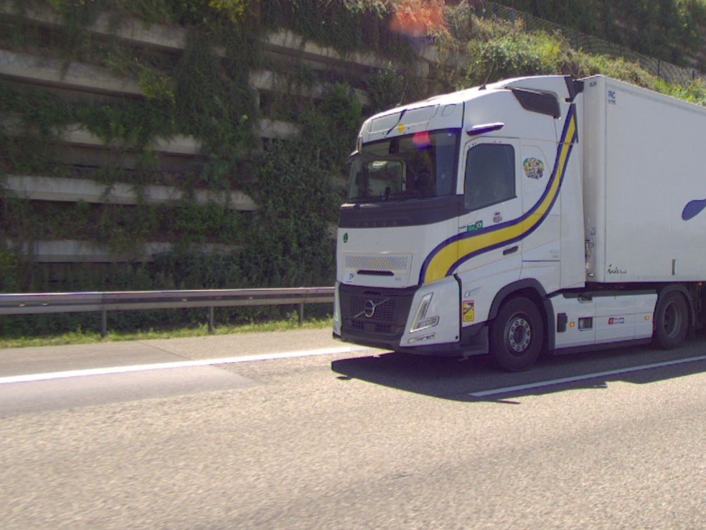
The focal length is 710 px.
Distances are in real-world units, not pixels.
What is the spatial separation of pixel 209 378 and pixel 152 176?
9.07 m

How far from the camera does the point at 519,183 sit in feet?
31.4

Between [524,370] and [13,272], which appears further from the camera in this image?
[13,272]

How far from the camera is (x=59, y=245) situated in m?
15.3

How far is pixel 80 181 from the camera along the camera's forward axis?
1568cm

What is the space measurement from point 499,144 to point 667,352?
4354 millimetres

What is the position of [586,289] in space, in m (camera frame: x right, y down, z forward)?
(3.75, 0.37, 11.11)

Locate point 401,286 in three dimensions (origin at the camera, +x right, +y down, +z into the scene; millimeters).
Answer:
(661, 269, 9497)

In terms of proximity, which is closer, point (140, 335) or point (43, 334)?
point (140, 335)

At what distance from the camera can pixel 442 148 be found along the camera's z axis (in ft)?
36.7

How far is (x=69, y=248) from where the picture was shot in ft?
50.5

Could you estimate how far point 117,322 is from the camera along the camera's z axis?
1450cm

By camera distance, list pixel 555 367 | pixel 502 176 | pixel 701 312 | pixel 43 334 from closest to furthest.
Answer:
pixel 555 367, pixel 502 176, pixel 701 312, pixel 43 334

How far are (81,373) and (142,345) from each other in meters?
2.59

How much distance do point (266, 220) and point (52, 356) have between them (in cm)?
832

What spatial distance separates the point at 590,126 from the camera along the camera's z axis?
9.93 metres

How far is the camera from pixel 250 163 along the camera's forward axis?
699 inches

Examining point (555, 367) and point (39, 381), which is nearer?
point (39, 381)

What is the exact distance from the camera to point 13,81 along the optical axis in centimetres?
1576

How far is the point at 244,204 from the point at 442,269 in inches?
390

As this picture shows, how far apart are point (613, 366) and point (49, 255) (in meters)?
11.4

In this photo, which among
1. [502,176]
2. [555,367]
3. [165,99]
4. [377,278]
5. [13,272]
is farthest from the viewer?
[165,99]

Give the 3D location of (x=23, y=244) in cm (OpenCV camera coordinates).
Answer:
(-651, -40, 1486)
